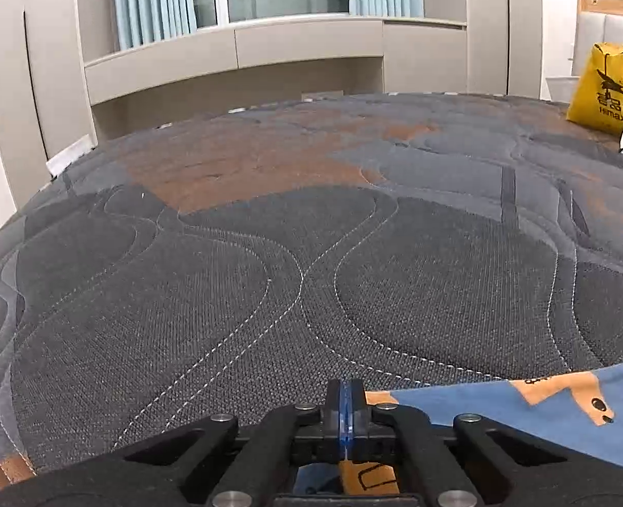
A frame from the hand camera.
(1) Camera-to-surface at (200, 117) range?
Solution: roughly 1171 mm
(2) Estimate depth: the surface at (358, 263).
Solution: roughly 285 mm
(3) quick check: the surface at (247, 406) or the surface at (334, 34) closer to cam?
Solution: the surface at (247, 406)
(4) Is the surface at (382, 473) out past 210 mm from the camera?
Solution: no
